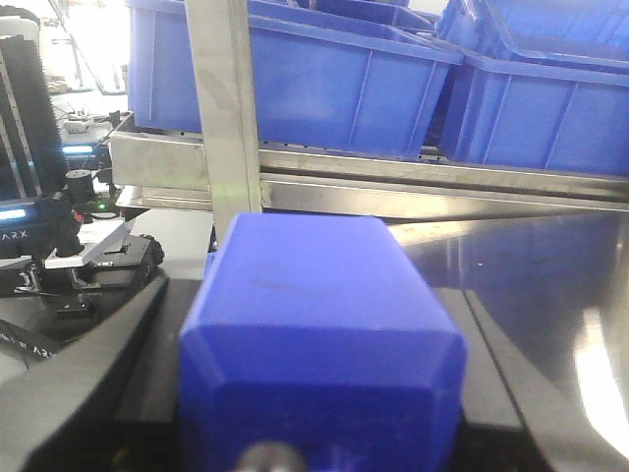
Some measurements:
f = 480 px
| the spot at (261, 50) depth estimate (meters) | 0.639 |
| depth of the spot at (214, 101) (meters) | 0.556 |
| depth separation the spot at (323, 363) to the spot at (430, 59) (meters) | 0.615 |
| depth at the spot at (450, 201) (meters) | 0.662 |
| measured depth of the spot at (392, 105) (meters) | 0.711 |
